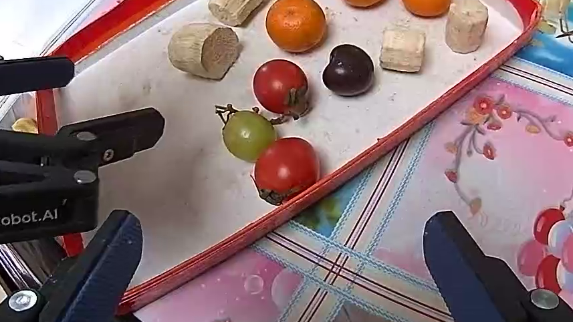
1. After the dark purple fruit near [349, 73] and the green fruit near [249, 133] trade places, the dark purple fruit near [349, 73] ends up on which side of where it started in the image, left or right?
Options: left | right
left
2. Which horizontal direction in the camera image points from the dark purple fruit near [349, 73] toward the green fruit near [249, 133]: left or right?
Options: left | right
left
